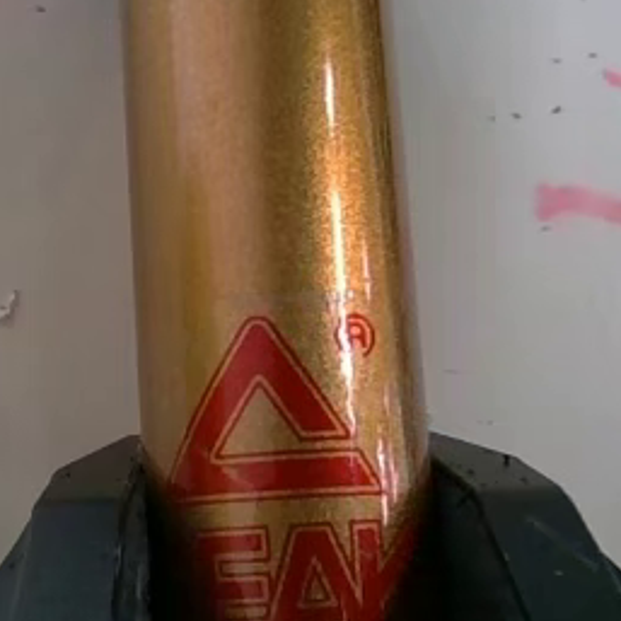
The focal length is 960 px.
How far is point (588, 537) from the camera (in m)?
0.07
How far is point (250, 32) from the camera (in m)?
0.08
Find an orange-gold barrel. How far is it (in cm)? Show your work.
Position in the image: (286, 426)
Endpoints: (144, 400), (416, 379)
Apparent span = sqrt((416 - 144)^2 + (400 - 379)^2) = 273 px
Physical span ≈ 2.3 cm
Distance = focal length * physical span / apparent span = 960 * 2.3 / 273 = 8.1 cm
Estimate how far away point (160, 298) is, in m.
0.08
